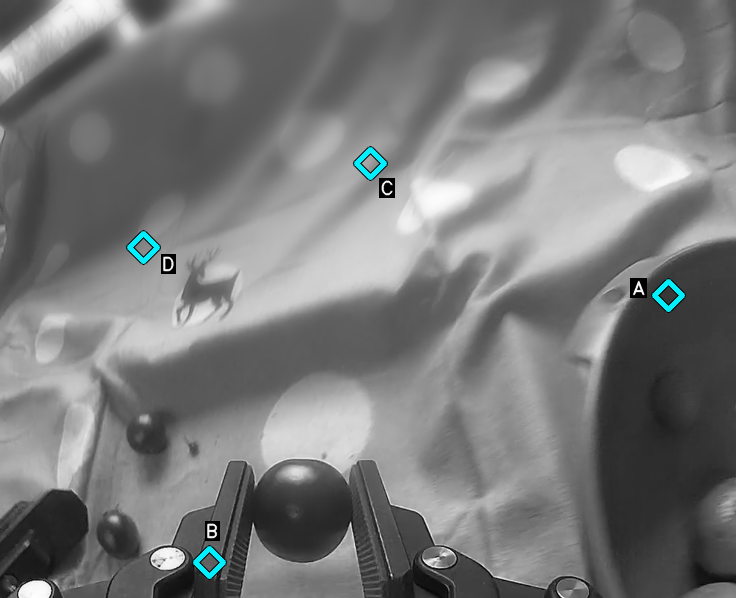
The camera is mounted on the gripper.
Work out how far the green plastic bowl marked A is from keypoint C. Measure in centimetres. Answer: 29.1 centimeters
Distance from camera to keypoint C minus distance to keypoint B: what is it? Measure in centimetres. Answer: 33.0 centimeters
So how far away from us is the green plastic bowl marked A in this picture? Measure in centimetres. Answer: 16.6 centimeters
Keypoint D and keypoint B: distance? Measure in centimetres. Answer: 45.5 centimeters
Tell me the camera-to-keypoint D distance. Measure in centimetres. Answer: 45.3 centimeters
